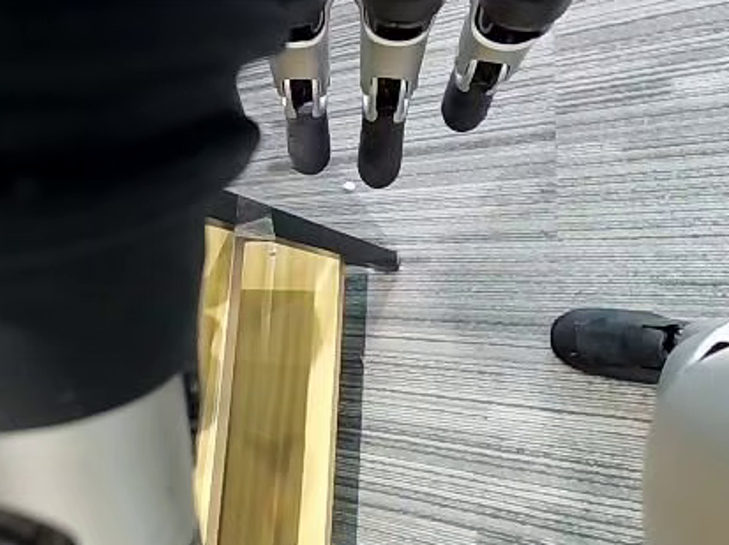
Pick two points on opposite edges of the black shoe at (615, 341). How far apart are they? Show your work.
Physical size: about 6.0 cm
Edge pixels: (610, 376), (621, 311)
Apparent size = sqrt((621 - 610)^2 + (376 - 311)^2) = 66 px
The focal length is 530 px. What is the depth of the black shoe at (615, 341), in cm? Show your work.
Distance from the camera = focal length * physical size / apparent size = 530 * 6.0 / 66 = 48.2 cm
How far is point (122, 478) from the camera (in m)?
0.057
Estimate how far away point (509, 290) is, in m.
0.567
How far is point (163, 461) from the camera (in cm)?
6.1
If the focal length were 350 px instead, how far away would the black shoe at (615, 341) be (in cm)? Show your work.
Distance from the camera = focal length * physical size / apparent size = 350 * 6.0 / 66 = 31.8 cm
